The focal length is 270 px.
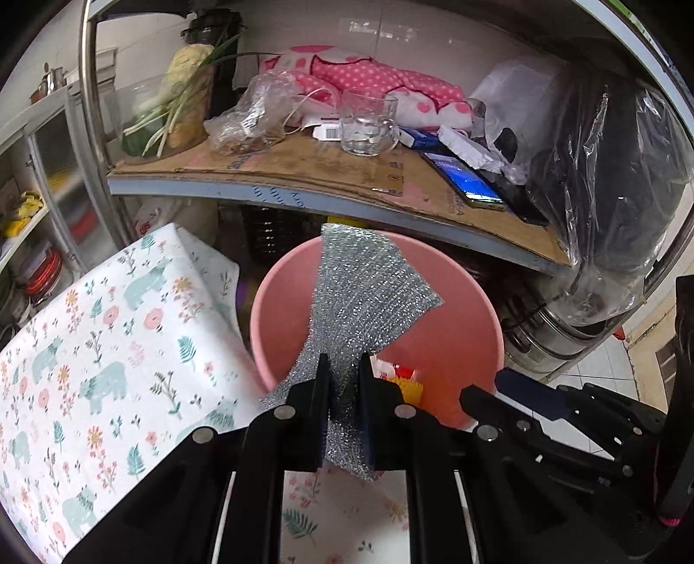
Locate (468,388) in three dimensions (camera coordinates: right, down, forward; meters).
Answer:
(0.071, 0.054, 0.137)

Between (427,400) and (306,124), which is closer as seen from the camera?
(427,400)

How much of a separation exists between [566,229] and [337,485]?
438 mm

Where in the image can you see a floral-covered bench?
(87,347)

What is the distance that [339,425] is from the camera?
115mm

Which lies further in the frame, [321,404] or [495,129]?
[495,129]

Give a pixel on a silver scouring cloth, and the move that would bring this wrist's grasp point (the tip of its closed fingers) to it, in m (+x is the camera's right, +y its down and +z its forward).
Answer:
[365,300], offset (0.010, -0.032, -0.004)

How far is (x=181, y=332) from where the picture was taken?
0.191m

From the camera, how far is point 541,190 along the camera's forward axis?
1.091ft

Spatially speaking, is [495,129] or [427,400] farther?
[495,129]

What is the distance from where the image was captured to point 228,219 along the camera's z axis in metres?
0.696

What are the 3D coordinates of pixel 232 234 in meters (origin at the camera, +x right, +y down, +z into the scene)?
(-0.335, -0.178, 0.728)

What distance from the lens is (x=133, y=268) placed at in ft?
0.730

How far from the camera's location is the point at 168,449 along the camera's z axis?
136 millimetres

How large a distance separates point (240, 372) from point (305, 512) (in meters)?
0.108

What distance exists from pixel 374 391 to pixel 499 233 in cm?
29.5

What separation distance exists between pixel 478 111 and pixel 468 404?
52.2cm

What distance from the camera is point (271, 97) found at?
27.2cm

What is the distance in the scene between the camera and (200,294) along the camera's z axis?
220 millimetres
